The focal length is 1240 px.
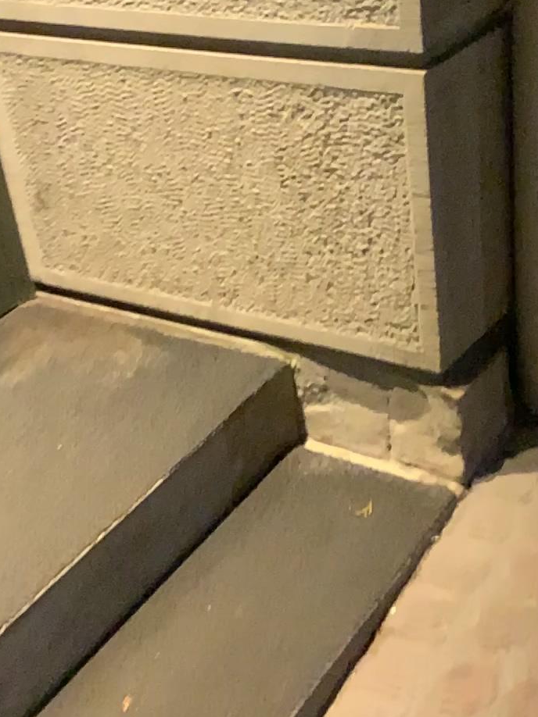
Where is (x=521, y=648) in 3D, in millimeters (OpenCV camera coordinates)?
(329, 378, 1619)

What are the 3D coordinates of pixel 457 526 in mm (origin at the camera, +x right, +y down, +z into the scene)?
(277, 246, 1822)

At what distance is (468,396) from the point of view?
186 centimetres

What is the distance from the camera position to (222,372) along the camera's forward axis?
195 centimetres

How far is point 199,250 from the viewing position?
1939 mm

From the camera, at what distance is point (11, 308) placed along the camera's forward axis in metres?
2.17

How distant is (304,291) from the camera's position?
6.09 ft

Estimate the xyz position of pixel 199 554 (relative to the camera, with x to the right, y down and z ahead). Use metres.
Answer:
(-0.10, 0.28, 1.81)

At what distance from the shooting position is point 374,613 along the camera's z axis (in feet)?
5.57

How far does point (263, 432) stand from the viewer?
1.93 m

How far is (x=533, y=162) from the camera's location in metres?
1.72

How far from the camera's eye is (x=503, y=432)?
75.6 inches
